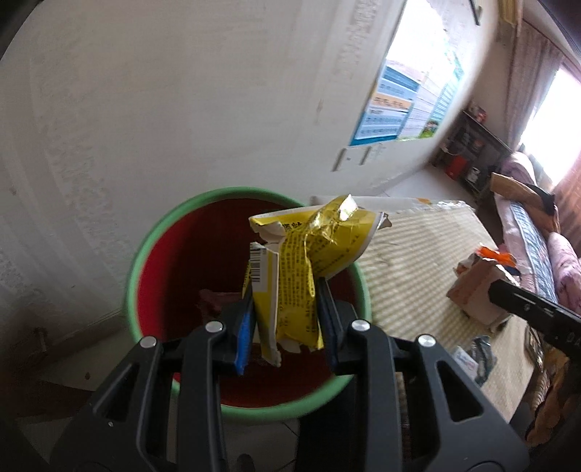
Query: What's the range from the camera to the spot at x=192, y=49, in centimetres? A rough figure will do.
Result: 20cm.
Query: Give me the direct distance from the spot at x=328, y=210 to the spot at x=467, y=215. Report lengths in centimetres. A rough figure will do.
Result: 58cm.
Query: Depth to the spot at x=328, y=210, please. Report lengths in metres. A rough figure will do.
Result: 0.13m.
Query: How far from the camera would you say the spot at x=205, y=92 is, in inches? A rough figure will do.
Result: 10in.
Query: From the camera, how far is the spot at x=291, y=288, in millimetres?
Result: 101mm.
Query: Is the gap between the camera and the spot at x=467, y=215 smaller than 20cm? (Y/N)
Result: N.
